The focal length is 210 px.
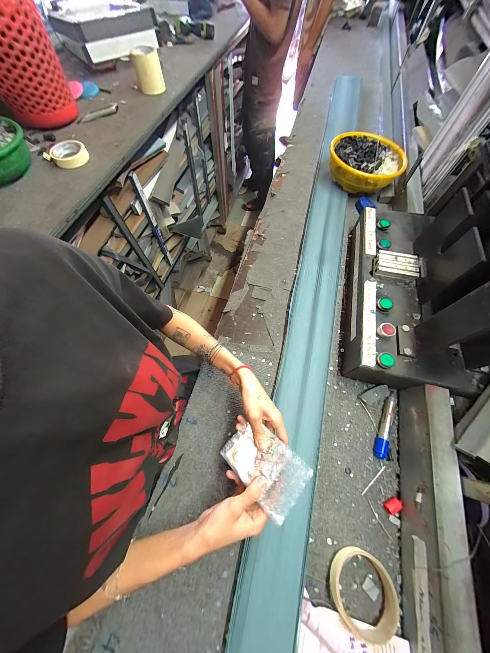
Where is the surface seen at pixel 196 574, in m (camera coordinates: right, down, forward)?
(-0.075, 0.387, 0.322)

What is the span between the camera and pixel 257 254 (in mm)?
597

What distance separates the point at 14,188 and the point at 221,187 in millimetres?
1196

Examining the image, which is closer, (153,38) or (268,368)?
(268,368)

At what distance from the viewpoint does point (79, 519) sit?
0.573 ft

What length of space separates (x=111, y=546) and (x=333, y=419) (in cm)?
37.7

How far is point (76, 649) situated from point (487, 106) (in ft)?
7.017

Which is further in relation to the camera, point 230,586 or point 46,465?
point 230,586

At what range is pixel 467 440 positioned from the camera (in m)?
0.310

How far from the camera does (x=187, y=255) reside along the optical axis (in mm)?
1467

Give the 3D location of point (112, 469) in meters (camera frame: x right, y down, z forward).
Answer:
(-0.131, 0.142, 0.206)

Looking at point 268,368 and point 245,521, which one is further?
point 268,368

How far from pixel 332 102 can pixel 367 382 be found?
3.812 ft

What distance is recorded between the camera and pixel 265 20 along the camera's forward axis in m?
0.998

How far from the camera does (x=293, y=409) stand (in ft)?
1.317

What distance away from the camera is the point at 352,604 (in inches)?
12.07

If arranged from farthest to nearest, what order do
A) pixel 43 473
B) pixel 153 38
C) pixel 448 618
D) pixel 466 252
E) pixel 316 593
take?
pixel 153 38 > pixel 466 252 > pixel 316 593 > pixel 448 618 > pixel 43 473

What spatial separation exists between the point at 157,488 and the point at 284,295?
48.0cm

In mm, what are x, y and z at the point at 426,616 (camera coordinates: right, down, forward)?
(235, 375, 266)

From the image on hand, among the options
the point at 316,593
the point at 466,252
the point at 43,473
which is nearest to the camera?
the point at 43,473

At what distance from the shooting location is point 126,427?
212 millimetres

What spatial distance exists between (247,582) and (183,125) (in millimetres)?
1468

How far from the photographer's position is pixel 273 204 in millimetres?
678
